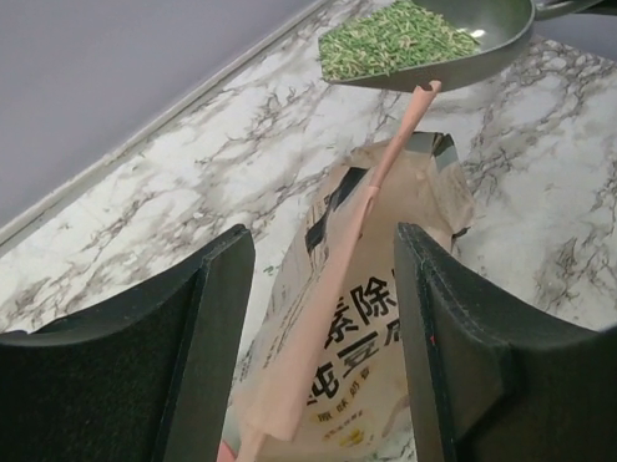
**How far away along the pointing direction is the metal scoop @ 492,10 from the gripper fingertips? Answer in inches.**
8.2 in.

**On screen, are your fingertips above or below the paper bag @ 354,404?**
Above.

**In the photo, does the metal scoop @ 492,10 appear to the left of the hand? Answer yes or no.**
No.

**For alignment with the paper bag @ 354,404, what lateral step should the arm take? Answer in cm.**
1.2 cm to the right.

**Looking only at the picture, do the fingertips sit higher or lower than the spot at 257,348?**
Higher.

